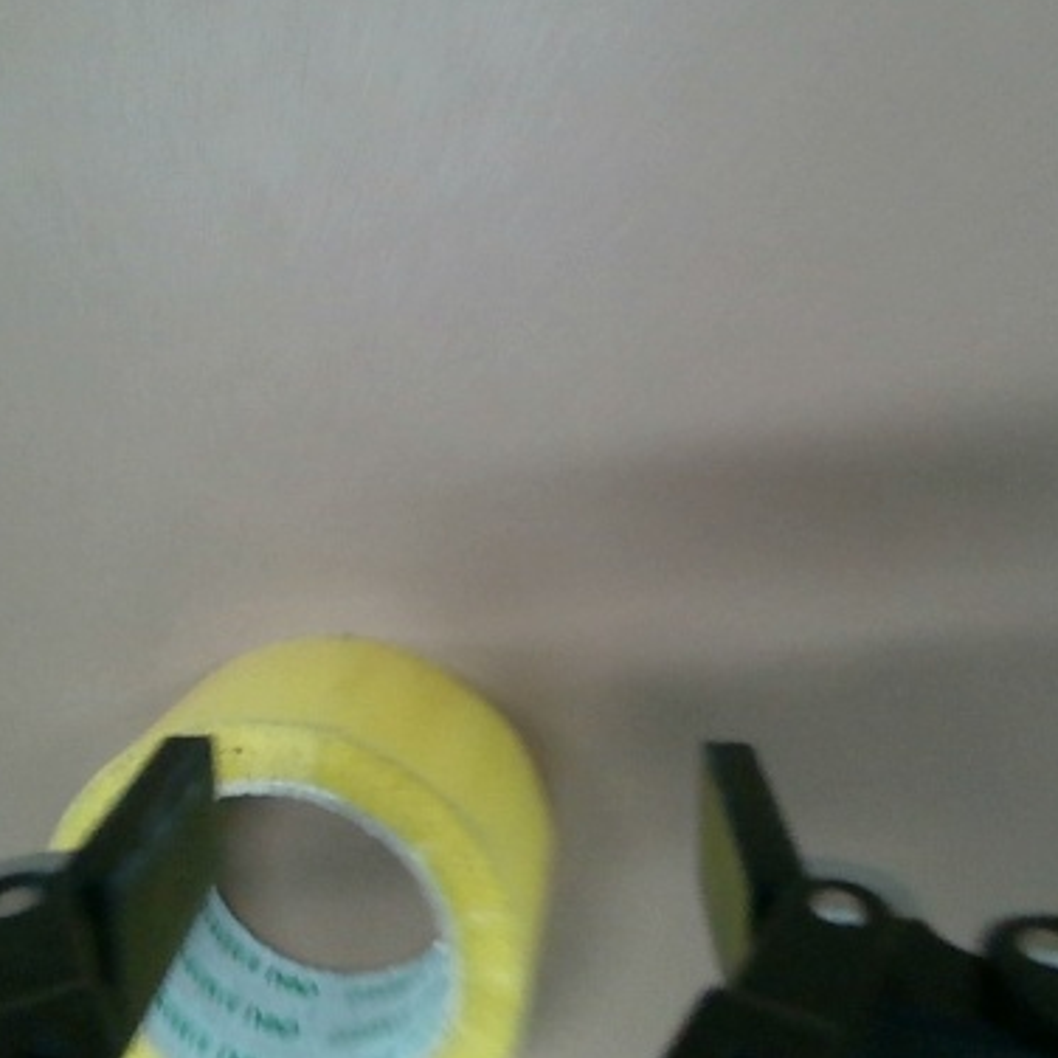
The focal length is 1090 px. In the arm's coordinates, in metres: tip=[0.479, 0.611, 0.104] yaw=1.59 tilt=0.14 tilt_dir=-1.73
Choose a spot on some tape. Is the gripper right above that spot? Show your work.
Tape: at (341, 724)
Going straight down, the gripper lands at: (543, 616)
Error right in the picture ≈ -0.028 m
Error up in the picture ≈ -0.002 m
Picture right, in the arm's axes = (cos(yaw), sin(yaw)) = (cos(1.59), sin(1.59)) = (-0.019, 1.000)
Picture up, in the arm's axes = (-sin(yaw), cos(yaw)) = (-1.000, -0.019)
Move = error right × picture right + error up × picture up = -0.028 × (-0.019, 1.000) + (-0.002) × (-1.000, -0.019) = (0.003, -0.028) m
New position = tip + move = (0.479, 0.611) + (0.003, -0.028) = (0.482, 0.583) m
Length of the move = √(0.003² + (-0.028)²) = 0.028 m
Lined up (within 0.02 m)? 0.028 ≥ 0.02, so no
